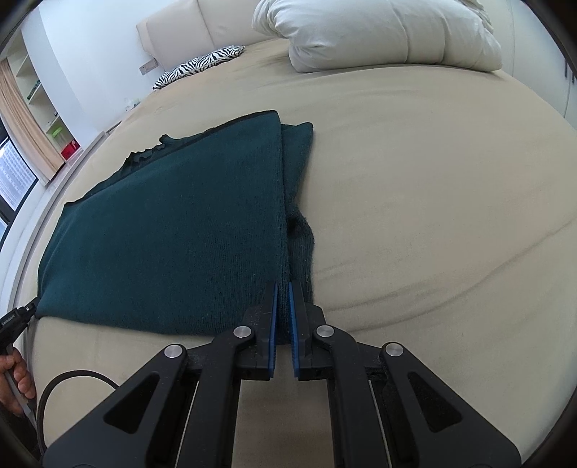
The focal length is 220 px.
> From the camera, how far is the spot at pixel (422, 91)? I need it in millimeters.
269 millimeters
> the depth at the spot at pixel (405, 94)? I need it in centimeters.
27.1 centimeters
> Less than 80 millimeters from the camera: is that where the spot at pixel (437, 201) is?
No
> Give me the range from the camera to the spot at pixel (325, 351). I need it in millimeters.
72 millimeters
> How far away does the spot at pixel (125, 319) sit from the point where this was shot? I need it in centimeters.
15.1 centimeters
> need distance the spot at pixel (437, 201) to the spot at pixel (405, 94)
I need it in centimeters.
23.6 centimeters
